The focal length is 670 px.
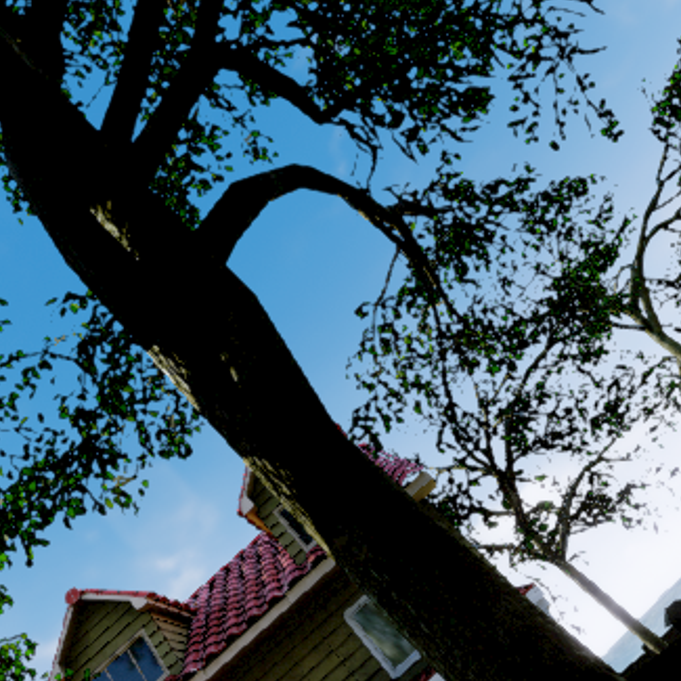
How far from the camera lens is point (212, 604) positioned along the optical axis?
13.6 metres

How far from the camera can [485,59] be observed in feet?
47.5

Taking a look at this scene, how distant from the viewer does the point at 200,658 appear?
37.1ft

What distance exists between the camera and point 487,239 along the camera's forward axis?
14738 millimetres

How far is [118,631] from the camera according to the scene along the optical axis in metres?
12.1

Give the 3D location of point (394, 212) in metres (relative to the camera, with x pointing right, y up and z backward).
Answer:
(0.70, 1.75, -10.30)

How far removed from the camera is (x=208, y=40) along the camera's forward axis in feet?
16.4

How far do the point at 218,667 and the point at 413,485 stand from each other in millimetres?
4701

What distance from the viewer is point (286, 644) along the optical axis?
1128 centimetres

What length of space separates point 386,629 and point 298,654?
5.34 ft

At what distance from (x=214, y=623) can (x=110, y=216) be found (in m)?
10.9

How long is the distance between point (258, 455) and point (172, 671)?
32.7 ft

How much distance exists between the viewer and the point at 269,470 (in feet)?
11.8

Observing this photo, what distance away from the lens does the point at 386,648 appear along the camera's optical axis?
10.9 meters

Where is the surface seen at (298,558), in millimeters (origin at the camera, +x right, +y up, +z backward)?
(-834, -4122, -12041)

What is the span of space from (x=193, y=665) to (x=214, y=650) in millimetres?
543

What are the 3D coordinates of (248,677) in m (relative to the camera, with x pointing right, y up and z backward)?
(-1.68, -6.07, -11.12)
